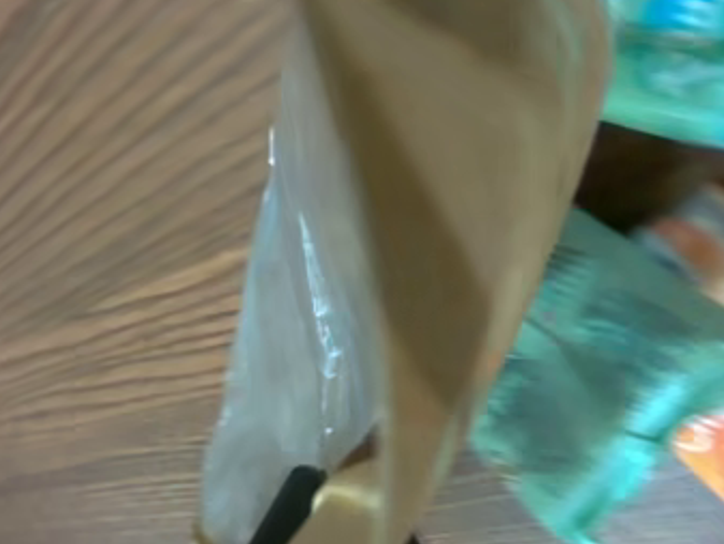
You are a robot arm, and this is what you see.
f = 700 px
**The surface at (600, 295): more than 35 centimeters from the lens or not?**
No

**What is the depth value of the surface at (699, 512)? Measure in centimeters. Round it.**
About 22 centimeters from the camera.

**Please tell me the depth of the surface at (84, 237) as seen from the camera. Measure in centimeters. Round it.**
That's 28 centimeters.

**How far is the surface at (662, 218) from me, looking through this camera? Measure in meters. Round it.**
That's 0.17 meters.

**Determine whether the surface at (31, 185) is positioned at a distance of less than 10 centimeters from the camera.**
No

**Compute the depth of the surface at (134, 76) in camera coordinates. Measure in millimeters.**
The depth is 236 millimeters.

